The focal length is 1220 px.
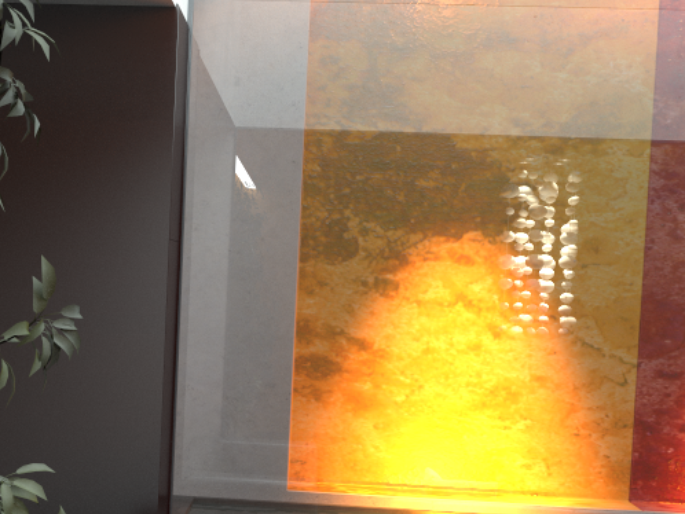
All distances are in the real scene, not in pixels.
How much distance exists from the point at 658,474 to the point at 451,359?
110 cm

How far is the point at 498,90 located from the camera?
5886 mm

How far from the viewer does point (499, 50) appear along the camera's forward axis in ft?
19.3

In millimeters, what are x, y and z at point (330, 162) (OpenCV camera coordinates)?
(-60, -444, 5862)

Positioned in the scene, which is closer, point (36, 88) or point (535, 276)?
point (36, 88)

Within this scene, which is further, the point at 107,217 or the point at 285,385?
the point at 285,385

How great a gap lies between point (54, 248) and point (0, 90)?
3.37 metres

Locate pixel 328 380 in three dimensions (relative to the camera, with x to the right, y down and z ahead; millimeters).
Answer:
(-69, 588, 5833)

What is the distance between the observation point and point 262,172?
5857mm

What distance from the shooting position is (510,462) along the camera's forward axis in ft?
19.2

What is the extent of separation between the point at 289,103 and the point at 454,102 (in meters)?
0.77

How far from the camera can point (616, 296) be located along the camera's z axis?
231 inches

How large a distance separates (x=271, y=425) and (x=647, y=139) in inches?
86.4

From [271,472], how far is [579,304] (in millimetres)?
1651

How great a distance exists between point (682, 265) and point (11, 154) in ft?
10.2

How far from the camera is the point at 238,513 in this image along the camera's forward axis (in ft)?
19.1

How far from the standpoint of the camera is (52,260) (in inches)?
210

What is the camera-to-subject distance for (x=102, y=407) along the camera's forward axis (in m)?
5.33

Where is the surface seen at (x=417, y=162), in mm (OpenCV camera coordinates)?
(346, -439, 5871)

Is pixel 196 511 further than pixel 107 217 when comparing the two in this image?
Yes

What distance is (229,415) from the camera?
582 cm
